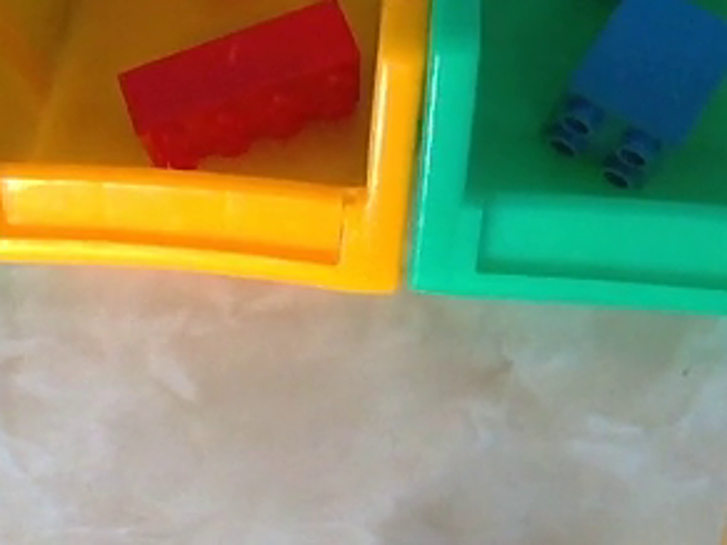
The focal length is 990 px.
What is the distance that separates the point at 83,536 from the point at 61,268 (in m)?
0.075

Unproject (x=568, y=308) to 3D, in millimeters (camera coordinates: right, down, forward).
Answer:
(55, 9, 279)

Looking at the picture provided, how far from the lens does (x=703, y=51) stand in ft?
0.851

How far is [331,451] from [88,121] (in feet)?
0.393

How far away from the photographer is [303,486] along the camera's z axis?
10.51 inches

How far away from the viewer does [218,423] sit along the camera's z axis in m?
0.271

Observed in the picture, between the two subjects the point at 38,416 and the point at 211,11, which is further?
the point at 211,11

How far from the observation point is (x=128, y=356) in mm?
275

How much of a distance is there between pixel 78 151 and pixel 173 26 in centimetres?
5.0

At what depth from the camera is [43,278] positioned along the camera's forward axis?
11.07 inches

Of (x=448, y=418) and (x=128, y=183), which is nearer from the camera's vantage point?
(x=128, y=183)

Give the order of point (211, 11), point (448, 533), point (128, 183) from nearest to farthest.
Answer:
1. point (128, 183)
2. point (448, 533)
3. point (211, 11)

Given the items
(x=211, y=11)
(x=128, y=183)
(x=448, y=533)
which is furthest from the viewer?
(x=211, y=11)

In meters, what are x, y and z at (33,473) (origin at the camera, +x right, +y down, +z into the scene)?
(-0.091, 0.056, 0.267)

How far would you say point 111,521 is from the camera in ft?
0.866

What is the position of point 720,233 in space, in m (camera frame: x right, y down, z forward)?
(0.080, -0.009, 0.237)

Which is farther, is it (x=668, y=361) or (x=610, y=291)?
(x=668, y=361)

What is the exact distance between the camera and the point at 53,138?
285mm

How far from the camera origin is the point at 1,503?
265mm

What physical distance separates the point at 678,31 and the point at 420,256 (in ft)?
0.299

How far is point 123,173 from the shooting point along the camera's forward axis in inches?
9.42

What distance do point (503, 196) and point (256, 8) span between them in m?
0.111

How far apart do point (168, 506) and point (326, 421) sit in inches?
1.89
